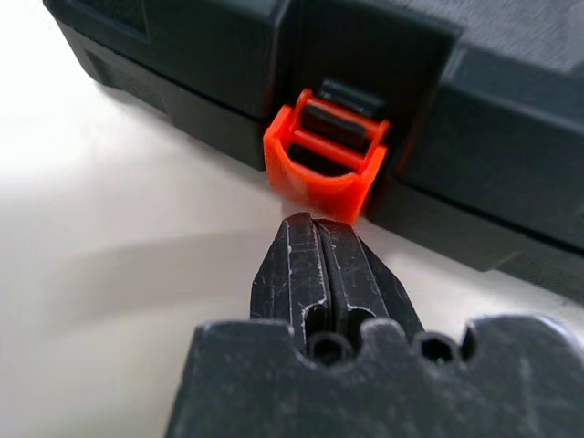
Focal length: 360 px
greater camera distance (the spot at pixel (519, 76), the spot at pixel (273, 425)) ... the spot at pixel (519, 76)
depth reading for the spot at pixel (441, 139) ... 6.8 centimetres
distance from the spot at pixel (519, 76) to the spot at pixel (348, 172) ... 3.9 centimetres
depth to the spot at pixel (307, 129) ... 8.8 centimetres
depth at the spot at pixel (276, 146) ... 8.1 centimetres
